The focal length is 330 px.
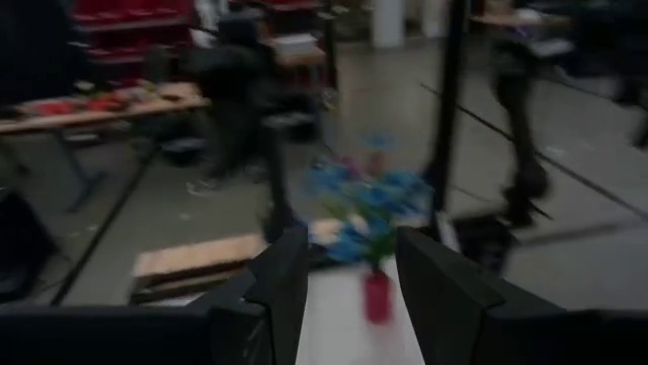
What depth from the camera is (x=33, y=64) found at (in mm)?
3538

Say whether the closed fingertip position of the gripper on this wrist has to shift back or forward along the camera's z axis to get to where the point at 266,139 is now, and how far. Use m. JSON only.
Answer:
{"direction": "forward", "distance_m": 0.256}

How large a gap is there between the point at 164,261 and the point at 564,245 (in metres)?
2.136

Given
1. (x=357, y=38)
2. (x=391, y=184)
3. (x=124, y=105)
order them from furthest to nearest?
(x=357, y=38) > (x=124, y=105) > (x=391, y=184)

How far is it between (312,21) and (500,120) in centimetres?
248.6

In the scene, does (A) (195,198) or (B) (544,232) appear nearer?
(B) (544,232)

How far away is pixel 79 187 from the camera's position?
10.585 ft

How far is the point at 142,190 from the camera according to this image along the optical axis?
3.103 meters

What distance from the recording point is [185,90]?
9.354 ft

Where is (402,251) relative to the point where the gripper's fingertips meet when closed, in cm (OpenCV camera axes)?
(1.3, 0.1, -1.0)

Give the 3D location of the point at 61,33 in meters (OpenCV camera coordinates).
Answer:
(-2.939, -1.680, 3.596)

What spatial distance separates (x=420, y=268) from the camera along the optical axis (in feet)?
0.279

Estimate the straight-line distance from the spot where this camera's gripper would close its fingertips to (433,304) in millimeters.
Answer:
36

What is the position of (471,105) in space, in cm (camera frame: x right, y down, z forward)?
(182.2, -100.0, 410.0)

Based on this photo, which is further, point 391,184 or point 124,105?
point 124,105

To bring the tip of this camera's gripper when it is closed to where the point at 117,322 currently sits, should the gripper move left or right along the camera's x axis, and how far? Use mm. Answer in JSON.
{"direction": "left", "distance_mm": 32}

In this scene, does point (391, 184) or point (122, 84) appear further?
point (122, 84)

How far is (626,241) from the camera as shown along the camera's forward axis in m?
1.911

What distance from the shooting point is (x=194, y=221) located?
2578 millimetres

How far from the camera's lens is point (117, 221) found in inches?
105.51

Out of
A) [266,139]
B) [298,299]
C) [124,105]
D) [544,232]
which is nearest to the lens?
[298,299]

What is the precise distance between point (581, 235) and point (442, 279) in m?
2.475

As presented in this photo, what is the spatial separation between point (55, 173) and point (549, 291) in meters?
4.558

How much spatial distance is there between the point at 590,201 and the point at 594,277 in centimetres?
77.3

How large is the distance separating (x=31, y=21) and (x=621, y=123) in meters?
6.147

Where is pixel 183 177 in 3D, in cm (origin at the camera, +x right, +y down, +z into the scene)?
(-141.4, -7.7, 324.3)

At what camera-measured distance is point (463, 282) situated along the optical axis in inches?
2.67
